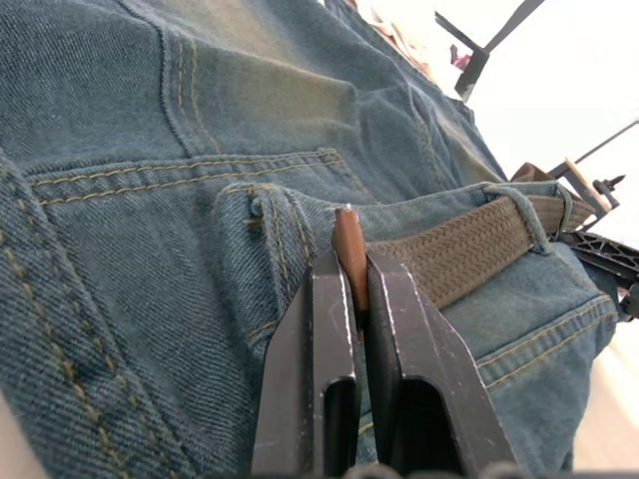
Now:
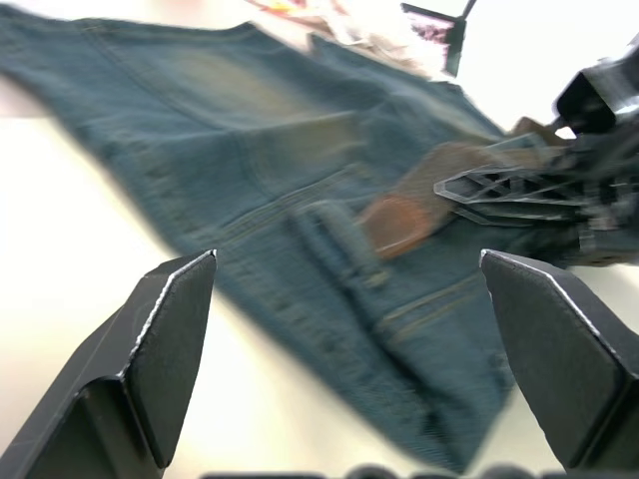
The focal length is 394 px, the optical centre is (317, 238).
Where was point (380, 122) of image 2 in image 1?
[383, 109]
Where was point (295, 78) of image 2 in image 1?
[291, 17]
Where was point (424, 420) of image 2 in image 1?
out of view
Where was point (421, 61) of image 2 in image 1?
[439, 72]
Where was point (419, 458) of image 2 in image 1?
out of view
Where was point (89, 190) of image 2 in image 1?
out of view
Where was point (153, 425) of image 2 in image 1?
on the gripper
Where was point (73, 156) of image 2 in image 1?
out of view
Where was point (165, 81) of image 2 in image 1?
out of view
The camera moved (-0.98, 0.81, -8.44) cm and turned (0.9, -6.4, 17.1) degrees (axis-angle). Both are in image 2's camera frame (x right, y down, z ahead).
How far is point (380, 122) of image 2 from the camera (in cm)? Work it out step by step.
In image 1: (383, 109)
Lens distortion: small
Corrected for the turn = (383, 109) rotated by (-0.9, 6.4, -17.1) degrees = (387, 93)
Disparity in y = 93 − 122 = -29 px
Pixels from centre = 93 − 238 = -145 px
Depth = (focal length × move down − pixels from centre × move ahead) / disparity = (394 × 0.81 − (-145) × (-8.44)) / (-29) = (319.14 − 1223.8) / (-29) = -904.66 / (-29) = 31.2 cm
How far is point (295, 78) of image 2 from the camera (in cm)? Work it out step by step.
In image 1: (291, 17)
Lens distortion: small
Corrected for the turn = (291, 17) rotated by (-0.9, 6.4, -17.1) degrees = (273, 38)
Disparity in y = 38 − 78 = -40 px
Pixels from centre = 38 − 238 = -200 px
Depth = (focal length × move down − pixels from centre × move ahead) / disparity = (394 × 0.81 − (-200) × (-8.44)) / (-40) = (319.14 − 1688) / (-40) = -1368.86 / (-40) = 34.2 cm
